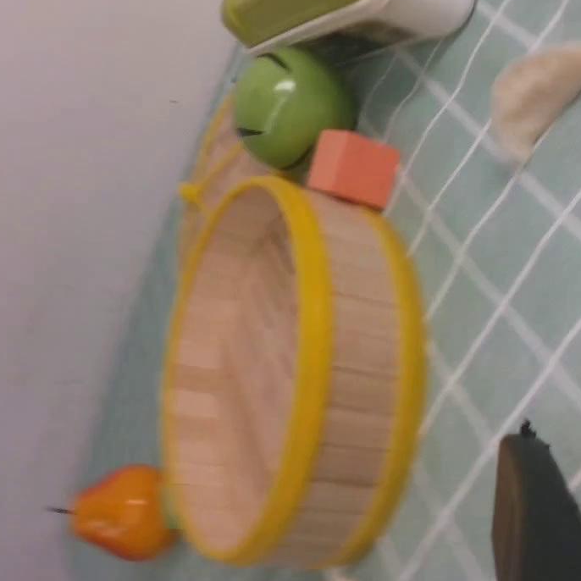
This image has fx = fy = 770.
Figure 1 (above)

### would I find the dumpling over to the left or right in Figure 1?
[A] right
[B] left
A

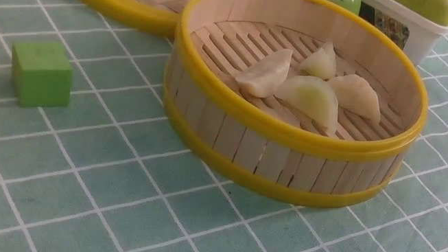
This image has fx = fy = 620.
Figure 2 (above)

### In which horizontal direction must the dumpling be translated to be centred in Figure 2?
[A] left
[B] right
A

